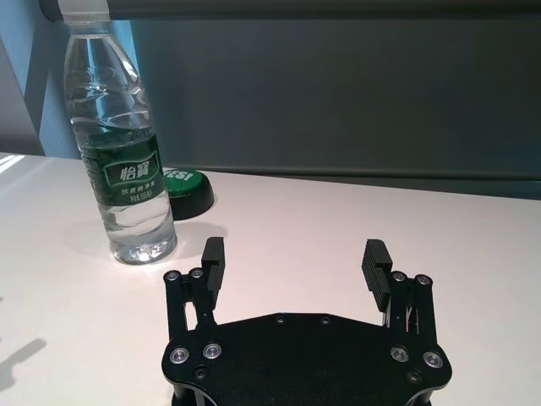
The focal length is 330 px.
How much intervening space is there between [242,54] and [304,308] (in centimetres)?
68.0

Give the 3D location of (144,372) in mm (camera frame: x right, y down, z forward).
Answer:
(-86, 111, 222)

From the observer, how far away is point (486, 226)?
37.2 centimetres

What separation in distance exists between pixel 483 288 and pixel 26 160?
656 millimetres

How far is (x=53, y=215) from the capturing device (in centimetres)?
39.7

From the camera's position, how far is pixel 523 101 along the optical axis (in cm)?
67.7

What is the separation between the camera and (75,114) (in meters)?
0.249

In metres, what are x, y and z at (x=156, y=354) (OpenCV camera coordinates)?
(-0.082, 0.104, 0.233)

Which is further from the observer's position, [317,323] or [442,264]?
[442,264]

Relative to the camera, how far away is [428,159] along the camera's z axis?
0.766 meters

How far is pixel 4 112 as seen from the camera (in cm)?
58.1

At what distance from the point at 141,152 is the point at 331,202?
23.8 cm

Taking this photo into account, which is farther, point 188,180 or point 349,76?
point 349,76

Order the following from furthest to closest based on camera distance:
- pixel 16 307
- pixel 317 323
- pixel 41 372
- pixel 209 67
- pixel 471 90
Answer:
pixel 209 67 > pixel 471 90 > pixel 16 307 > pixel 41 372 > pixel 317 323

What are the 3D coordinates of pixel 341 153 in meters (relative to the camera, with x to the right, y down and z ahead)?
(0.169, -0.129, 0.813)

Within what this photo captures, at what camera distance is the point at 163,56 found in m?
0.853

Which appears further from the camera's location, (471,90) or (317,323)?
(471,90)

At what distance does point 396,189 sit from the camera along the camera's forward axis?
0.451 metres

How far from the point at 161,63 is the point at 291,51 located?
14.07 inches

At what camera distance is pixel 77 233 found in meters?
0.364

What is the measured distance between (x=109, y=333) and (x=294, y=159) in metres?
0.684

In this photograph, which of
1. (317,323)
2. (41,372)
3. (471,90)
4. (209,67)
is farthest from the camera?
(209,67)

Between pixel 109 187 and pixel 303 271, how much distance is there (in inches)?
7.23
